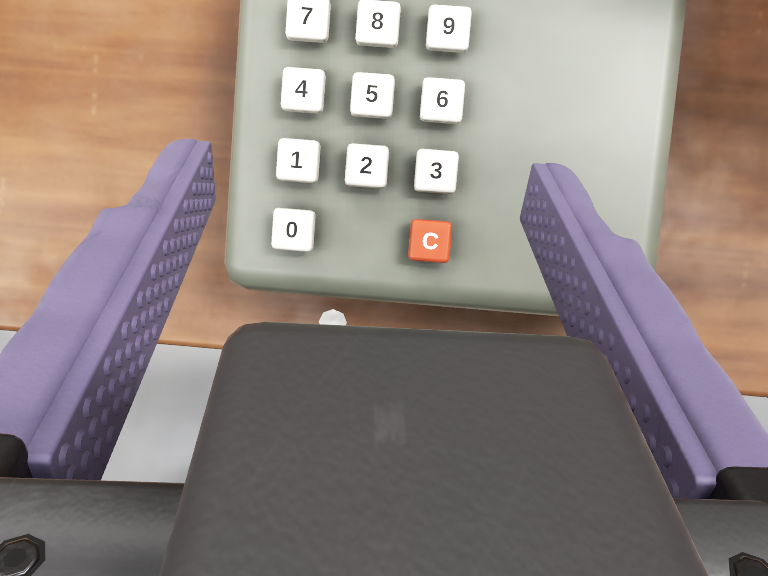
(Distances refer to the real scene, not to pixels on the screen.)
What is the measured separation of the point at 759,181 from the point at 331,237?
9.00 inches

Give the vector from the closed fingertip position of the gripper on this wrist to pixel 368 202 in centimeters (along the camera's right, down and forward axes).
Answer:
(-0.4, -1.0, 11.7)

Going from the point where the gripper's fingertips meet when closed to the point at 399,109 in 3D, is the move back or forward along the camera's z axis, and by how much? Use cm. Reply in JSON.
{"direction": "forward", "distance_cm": 11.4}

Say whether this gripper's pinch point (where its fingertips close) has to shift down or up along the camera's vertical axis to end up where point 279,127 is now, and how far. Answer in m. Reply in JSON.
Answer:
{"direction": "up", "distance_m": 0.043}

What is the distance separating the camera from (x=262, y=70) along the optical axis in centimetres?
28.1

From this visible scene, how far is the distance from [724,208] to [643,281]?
25.6cm

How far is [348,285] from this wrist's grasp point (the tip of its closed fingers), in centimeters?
12.6

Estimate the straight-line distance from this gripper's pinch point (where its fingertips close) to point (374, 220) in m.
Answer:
0.118

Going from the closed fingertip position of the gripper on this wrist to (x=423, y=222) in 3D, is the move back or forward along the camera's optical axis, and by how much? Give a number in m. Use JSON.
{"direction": "forward", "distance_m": 0.107}

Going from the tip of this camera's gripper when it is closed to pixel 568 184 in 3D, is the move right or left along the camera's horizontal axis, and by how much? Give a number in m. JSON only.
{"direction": "right", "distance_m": 0.047}

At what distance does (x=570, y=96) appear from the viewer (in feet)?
0.908

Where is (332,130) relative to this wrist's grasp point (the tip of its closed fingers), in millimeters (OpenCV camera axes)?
(-20, -42, 115)

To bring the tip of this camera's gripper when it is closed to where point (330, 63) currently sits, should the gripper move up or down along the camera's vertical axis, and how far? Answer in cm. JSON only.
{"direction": "up", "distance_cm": 7.1}

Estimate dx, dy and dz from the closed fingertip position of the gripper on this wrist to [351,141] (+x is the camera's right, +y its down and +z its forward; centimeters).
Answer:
(-1.1, -3.7, 11.5)

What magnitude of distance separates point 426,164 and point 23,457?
0.217 metres

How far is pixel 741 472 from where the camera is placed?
0.268ft

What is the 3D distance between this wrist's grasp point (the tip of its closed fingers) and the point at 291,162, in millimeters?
116

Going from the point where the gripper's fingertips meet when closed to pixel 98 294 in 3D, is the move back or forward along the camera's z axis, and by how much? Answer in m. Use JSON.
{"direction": "back", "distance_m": 0.064}

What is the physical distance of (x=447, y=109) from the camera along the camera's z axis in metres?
0.269

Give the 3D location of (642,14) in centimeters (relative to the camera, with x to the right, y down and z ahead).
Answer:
(11.1, -11.7, 27.3)
